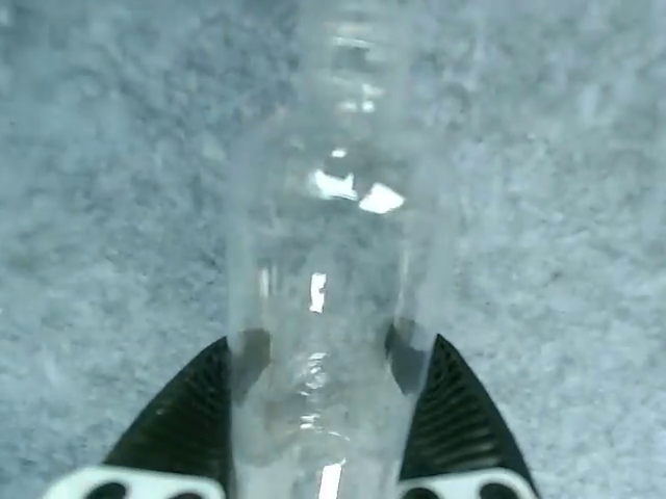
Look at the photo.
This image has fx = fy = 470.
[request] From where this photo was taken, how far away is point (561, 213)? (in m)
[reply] 0.103 metres
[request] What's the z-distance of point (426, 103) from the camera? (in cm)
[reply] 9.4 centimetres
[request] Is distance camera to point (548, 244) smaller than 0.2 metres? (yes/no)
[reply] Yes
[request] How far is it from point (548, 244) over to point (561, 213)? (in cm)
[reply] 0.8 centimetres
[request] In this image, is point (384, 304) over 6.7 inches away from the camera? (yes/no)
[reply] No
